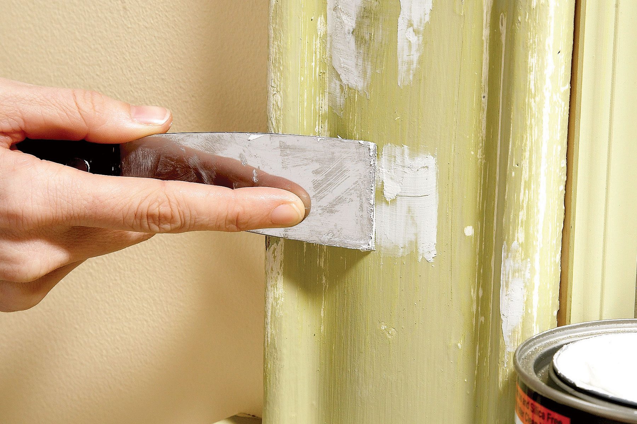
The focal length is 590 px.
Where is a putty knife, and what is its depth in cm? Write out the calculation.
Position in the image: (251, 165)
Opposite edges: (16, 145), (373, 196)
Apparent size = sqrt((373 - 16)**2 + (196 - 145)**2) = 361 px
Actual size ~ 12.0 cm
Distance = focal length * actual size / apparent size = 590 * 12.0 / 361 = 19.6 cm
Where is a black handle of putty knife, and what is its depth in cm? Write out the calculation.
Position in the image: (75, 154)
Opposite edges: (16, 145), (120, 161)
Apparent size = sqrt((120 - 16)**2 + (161 - 145)**2) = 105 px
Actual size ~ 3.9 cm
Distance = focal length * actual size / apparent size = 590 * 3.9 / 105 = 21.9 cm
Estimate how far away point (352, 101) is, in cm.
20.4
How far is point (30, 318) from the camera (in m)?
0.303
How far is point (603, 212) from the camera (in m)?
0.182
